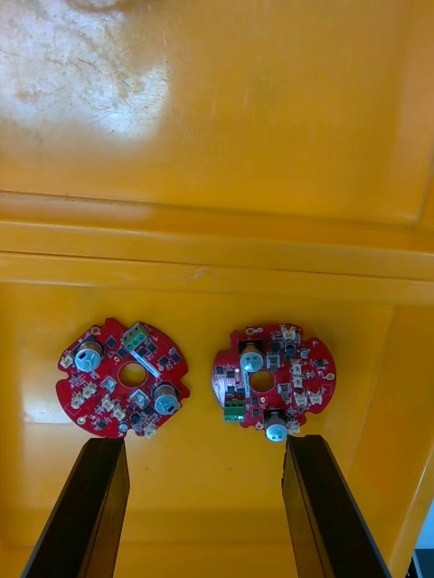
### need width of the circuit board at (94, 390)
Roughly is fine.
~9 cm

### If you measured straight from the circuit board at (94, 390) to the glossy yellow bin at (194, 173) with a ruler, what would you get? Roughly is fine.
~16 cm

